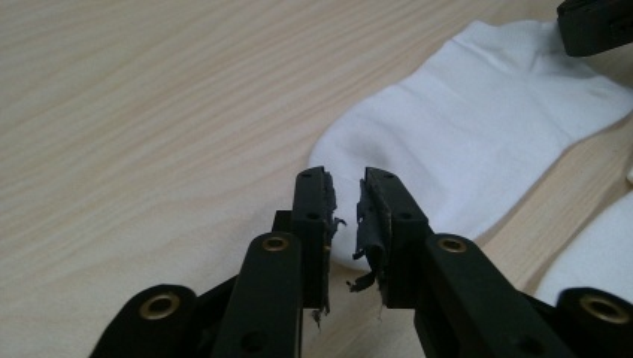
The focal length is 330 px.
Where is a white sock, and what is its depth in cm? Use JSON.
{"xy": [469, 127], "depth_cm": 16.0}
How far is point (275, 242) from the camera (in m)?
0.067
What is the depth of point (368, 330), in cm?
11.2
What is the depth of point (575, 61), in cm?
18.9
